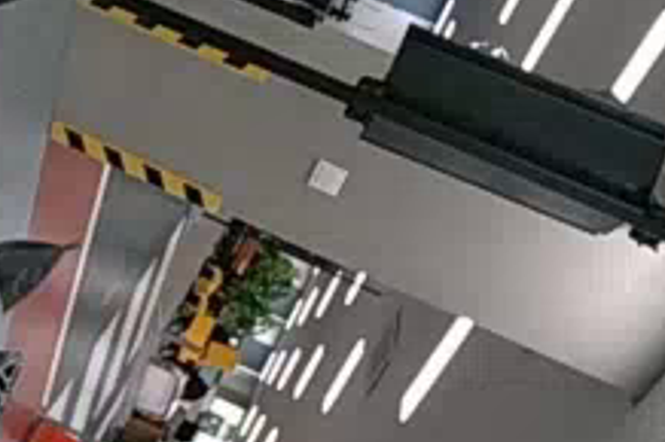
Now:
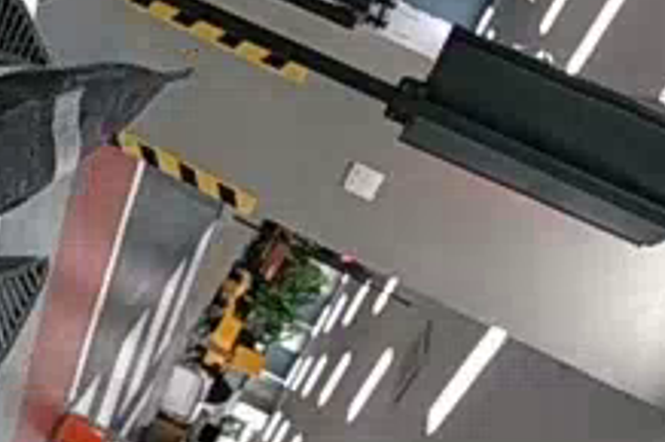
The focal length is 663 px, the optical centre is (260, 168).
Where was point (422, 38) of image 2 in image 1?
[384, 29]
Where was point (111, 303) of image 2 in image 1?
[82, 306]
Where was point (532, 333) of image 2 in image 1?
[494, 321]
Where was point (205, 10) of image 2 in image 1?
[164, 16]
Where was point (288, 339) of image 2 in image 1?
[261, 333]
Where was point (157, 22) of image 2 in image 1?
[117, 25]
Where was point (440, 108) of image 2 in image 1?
[398, 106]
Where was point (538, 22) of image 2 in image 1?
[497, 13]
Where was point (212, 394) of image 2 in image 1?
[187, 391]
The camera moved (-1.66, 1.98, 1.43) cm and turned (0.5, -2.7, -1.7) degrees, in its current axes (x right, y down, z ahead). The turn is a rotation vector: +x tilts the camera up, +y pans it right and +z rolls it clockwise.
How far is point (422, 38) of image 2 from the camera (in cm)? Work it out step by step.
In image 1: (384, 29)
Lens distortion: small
Corrected for the turn = (384, 29) rotated by (-0.5, 2.7, 1.7) degrees = (420, 38)
Disparity in x = 420 - 422 = -2 px, too small to triangulate
Depth by eye ≈ 1263.4 cm
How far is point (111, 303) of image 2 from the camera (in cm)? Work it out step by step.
In image 1: (82, 306)
Lens distortion: small
Corrected for the turn = (82, 306) rotated by (-0.5, 2.7, 1.7) degrees = (111, 306)
Disparity in y = 306 - 303 = 3 px, too small to triangulate
Depth by eye ≈ 464.6 cm
